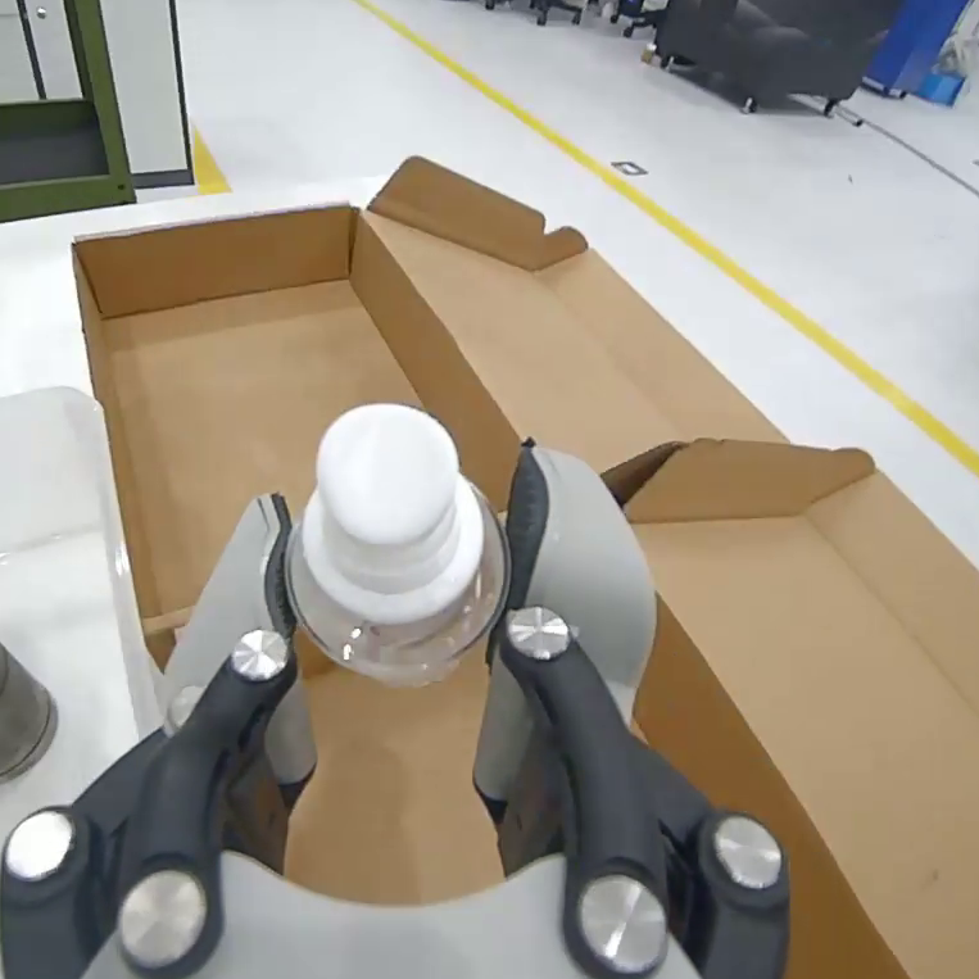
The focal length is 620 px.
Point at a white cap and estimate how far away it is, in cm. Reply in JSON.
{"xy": [393, 521], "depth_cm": 8.3}
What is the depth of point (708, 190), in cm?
237.2
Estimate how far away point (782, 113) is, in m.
3.33
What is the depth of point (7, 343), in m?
0.45
